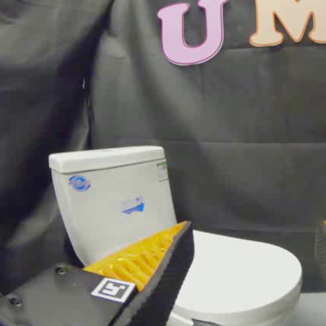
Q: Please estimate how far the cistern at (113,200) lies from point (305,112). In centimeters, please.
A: 65 cm
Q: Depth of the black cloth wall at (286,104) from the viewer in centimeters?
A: 71 cm
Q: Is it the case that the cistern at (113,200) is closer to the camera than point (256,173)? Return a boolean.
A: true
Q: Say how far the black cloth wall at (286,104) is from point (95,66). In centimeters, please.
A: 80 cm
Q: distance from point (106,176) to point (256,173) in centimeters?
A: 49 cm
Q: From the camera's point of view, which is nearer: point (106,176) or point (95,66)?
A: point (106,176)
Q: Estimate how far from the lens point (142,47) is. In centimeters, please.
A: 92 cm
